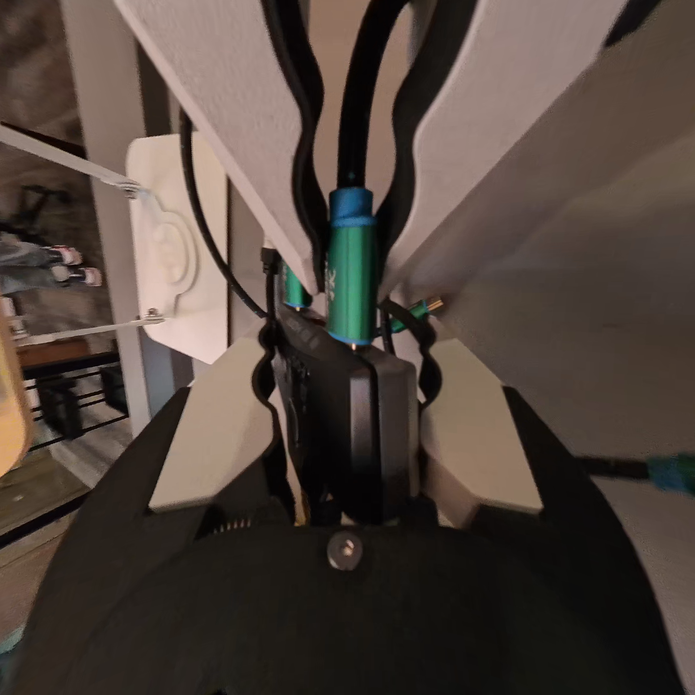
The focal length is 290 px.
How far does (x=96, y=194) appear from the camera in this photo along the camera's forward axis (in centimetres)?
38.5

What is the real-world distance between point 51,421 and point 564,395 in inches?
92.87

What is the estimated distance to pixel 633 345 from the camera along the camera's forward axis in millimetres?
153

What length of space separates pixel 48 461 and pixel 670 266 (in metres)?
4.64

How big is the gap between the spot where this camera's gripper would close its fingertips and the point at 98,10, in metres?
0.46

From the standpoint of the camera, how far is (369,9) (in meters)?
0.06

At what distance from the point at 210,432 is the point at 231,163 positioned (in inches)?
2.40

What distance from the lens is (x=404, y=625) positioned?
41 mm

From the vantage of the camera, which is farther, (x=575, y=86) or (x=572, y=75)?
(x=575, y=86)

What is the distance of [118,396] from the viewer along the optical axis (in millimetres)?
1895

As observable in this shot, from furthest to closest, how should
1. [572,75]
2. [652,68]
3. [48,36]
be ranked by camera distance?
[48,36] > [652,68] > [572,75]

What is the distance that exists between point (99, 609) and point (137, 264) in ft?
1.36

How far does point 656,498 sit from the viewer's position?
6.31 inches

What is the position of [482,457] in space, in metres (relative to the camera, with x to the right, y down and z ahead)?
(0.032, 0.026, 0.069)

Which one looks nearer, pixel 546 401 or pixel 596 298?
pixel 596 298

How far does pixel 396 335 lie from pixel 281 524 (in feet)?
0.57

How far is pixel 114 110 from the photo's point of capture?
1.078 feet

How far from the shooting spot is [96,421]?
94.91 inches

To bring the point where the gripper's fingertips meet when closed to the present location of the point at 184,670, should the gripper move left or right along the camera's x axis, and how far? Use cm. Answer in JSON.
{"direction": "left", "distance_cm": 2.1}

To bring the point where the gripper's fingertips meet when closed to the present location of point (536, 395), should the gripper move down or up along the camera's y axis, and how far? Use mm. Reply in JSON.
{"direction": "down", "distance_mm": 45}

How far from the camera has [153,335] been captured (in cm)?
38.0

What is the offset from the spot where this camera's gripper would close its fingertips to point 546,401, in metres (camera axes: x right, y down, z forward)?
(0.121, 0.048, 0.026)

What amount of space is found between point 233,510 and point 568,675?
0.198ft

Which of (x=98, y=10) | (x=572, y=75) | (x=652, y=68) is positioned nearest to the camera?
(x=572, y=75)

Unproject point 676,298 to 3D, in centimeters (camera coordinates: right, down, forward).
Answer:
(16.0, -2.4, 14.2)

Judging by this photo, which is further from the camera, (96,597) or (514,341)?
(514,341)

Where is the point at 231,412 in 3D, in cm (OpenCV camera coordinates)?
(-3.2, 1.8, 8.0)
